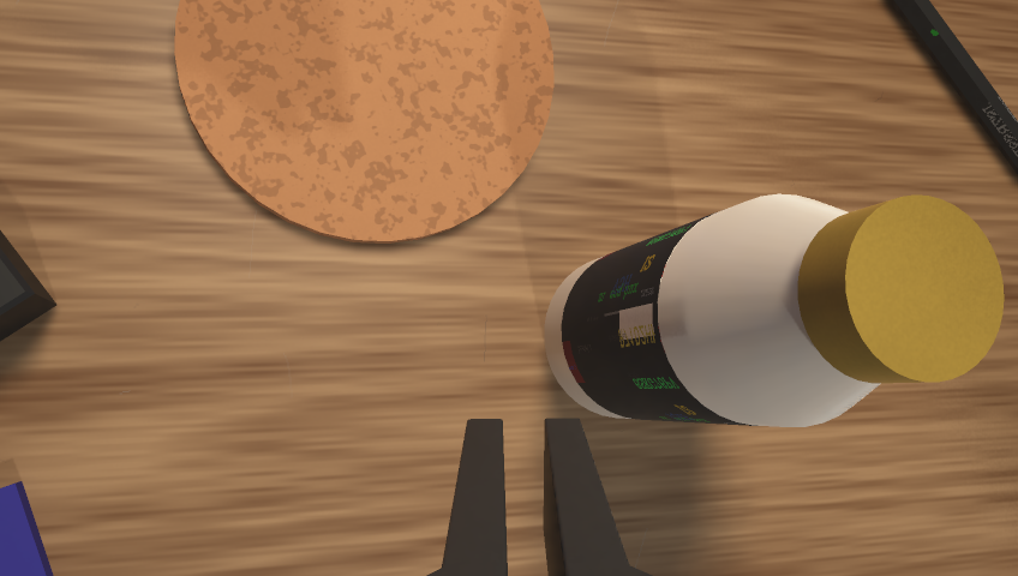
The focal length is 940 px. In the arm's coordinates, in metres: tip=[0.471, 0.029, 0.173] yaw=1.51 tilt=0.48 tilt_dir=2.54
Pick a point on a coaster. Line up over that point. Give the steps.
Coaster: pixel (367, 106)
Where the gripper would land: (401, 442)
Gap right in the picture: about -0.010 m
Gap up in the picture: about 0.090 m
Picture right, in the arm's axes = (cos(yaw), sin(yaw)) = (cos(1.51), sin(1.51)) = (0.061, 0.998)
Picture up, in the arm's axes = (-sin(yaw), cos(yaw)) = (-0.998, 0.061)
Move = gap right * picture right + gap up * picture up = -0.010 * (0.061, 0.998) + 0.090 * (-0.998, 0.061) = (-0.090, -0.004) m
Goal = tip + move = (0.471, 0.029) + (-0.090, -0.004) = (0.381, 0.025) m
Distance to move = sqrt((-0.090)^2 + (-0.004)^2) = 0.090 m
Lined up before the move (within 0.02 m)? 0.090 >= 0.02, so no
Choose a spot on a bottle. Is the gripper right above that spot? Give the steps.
Bottle: pixel (777, 312)
Where the gripper would land: (401, 442)
Gap right in the picture: about 0.048 m
Gap up in the picture: about 0.026 m
Picture right, in the arm's axes = (cos(yaw), sin(yaw)) = (cos(1.51), sin(1.51)) = (0.061, 0.998)
Picture up, in the arm's axes = (-sin(yaw), cos(yaw)) = (-0.998, 0.061)
Move = gap right * picture right + gap up * picture up = 0.048 * (0.061, 0.998) + 0.026 * (-0.998, 0.061) = (-0.023, 0.049) m
Goal = tip + move = (0.471, 0.029) + (-0.023, 0.049) = (0.448, 0.078) m
Distance to move = sqrt((-0.023)^2 + 0.049^2) = 0.054 m
Lined up (within 0.02 m)? 0.054 >= 0.02, so no
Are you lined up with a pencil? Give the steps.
Pencil: pixel (962, 75)
Where the gripper would land: (401, 442)
Gap right in the picture: about 0.179 m
Gap up in the picture: about 0.114 m
Picture right, in the arm's axes = (cos(yaw), sin(yaw)) = (cos(1.51), sin(1.51)) = (0.061, 0.998)
Picture up, in the arm's axes = (-sin(yaw), cos(yaw)) = (-0.998, 0.061)
Move = gap right * picture right + gap up * picture up = 0.179 * (0.061, 0.998) + 0.114 * (-0.998, 0.061) = (-0.103, 0.186) m
Goal = tip + move = (0.471, 0.029) + (-0.103, 0.186) = (0.368, 0.215) m
Distance to move = sqrt((-0.103)^2 + 0.186^2) = 0.213 m
Lined up (within 0.02 m)? 0.213 >= 0.02, so no
